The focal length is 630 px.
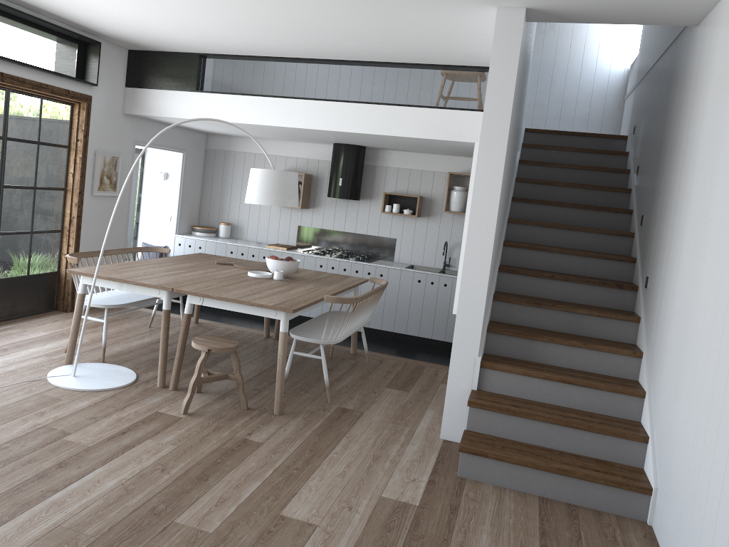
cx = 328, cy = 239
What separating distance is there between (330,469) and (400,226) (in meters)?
4.72

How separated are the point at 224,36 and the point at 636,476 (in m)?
4.70

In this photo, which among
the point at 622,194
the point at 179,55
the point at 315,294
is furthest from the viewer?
the point at 179,55

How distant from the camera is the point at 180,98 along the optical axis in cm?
673

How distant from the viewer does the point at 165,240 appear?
8.40 meters

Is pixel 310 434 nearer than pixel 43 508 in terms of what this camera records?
No

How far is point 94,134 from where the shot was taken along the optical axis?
6565 millimetres

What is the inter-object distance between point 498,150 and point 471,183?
0.41 meters

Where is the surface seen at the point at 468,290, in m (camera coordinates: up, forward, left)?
(-0.34, 4.13, -0.93)

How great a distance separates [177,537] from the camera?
9.01ft

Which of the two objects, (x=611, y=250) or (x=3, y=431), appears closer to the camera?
(x=3, y=431)

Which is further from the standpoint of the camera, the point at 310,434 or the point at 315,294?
the point at 315,294

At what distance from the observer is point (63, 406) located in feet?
13.3

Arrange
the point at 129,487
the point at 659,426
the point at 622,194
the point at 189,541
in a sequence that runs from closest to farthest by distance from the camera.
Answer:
the point at 189,541 → the point at 129,487 → the point at 659,426 → the point at 622,194

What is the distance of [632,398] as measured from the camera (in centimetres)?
388

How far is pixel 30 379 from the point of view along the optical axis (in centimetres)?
448

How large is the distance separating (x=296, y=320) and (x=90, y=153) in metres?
3.12

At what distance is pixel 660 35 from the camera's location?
5321mm

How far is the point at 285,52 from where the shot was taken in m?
6.12

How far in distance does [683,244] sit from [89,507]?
3366 mm

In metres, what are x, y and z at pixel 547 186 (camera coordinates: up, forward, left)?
(0.49, 5.79, -2.01)

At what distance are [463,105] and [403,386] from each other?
2.64 metres

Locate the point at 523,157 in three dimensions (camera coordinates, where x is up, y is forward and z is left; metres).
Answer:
(0.84, 6.37, -1.98)
